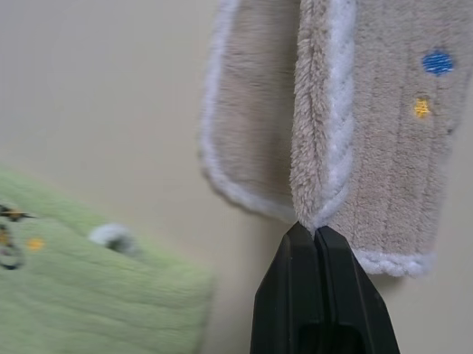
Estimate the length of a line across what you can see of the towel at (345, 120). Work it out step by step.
True size ≈ 12.3 cm
Edges: (205, 97), (452, 138)
Size in pixels = √((452 - 205)² + (138 - 97)²) = 250 px
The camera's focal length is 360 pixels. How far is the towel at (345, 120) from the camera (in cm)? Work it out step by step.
Distance from the camera = focal length × true size / size in pixels = 360 × 12.3 / 250 = 17.7 cm
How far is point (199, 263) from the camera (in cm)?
19.9
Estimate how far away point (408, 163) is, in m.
0.172
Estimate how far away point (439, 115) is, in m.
0.168
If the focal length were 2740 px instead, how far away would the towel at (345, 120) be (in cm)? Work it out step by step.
Distance from the camera = focal length × true size / size in pixels = 2740 × 12.3 / 250 = 134.8 cm
